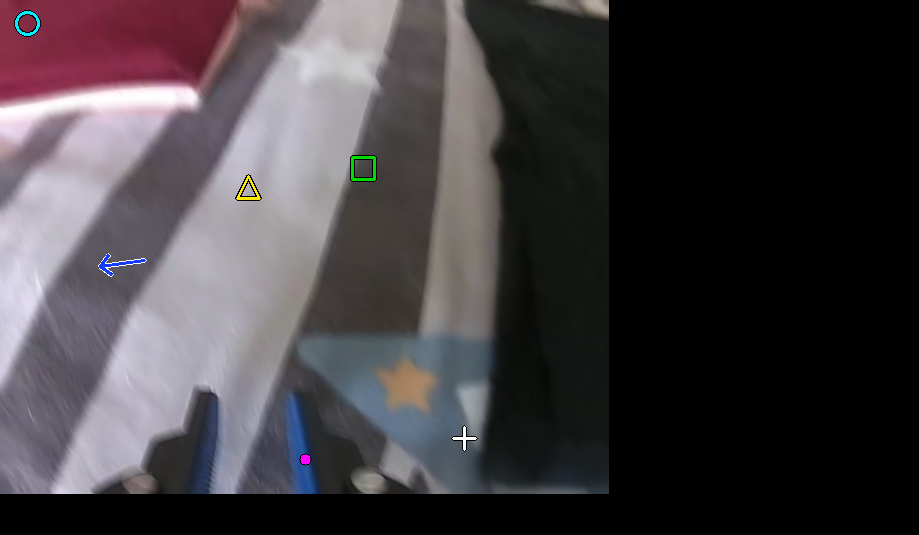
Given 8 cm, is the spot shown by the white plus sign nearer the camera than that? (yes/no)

no

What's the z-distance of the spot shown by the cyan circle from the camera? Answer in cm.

26.4 cm

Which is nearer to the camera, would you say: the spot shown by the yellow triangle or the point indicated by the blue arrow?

the point indicated by the blue arrow

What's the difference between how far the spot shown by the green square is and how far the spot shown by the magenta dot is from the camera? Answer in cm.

13.9 cm

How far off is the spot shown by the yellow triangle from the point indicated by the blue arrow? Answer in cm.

8.4 cm

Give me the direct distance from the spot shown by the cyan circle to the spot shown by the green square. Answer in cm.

30.3 cm

